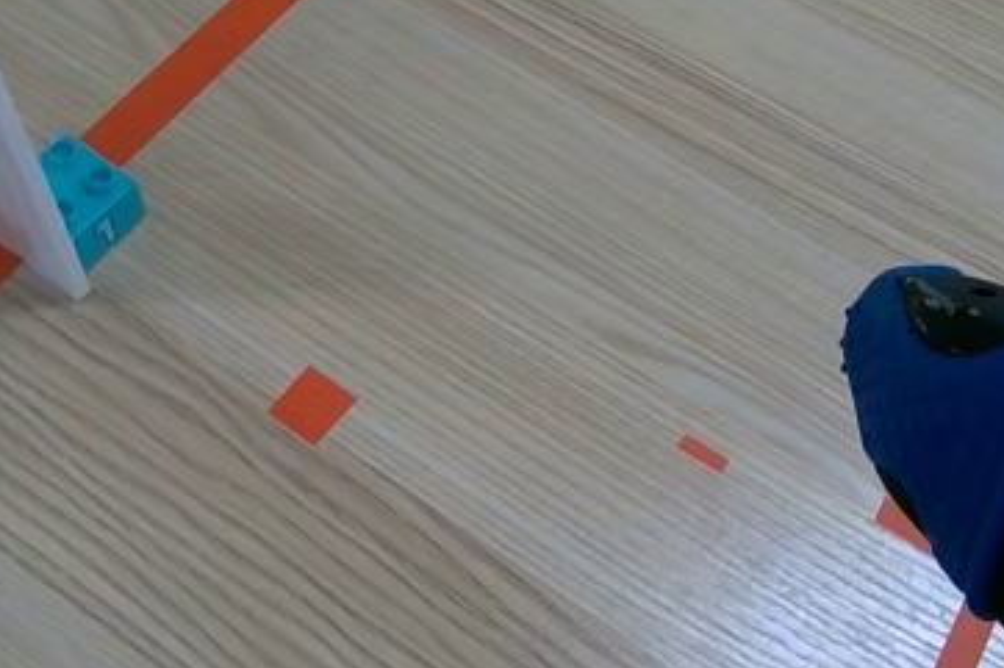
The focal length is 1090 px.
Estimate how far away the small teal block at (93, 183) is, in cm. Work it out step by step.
Physical size ≈ 3.6 cm
Opposite edges: (74, 138), (118, 243)
Apparent size = √((118 − 74)² + (243 − 138)²) = 114 px
Distance from the camera = focal length × physical size ÷ apparent size = 1090 × 3.6 ÷ 114 = 34.4 cm
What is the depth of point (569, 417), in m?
0.34
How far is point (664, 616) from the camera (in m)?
0.31
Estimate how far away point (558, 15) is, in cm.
41.2
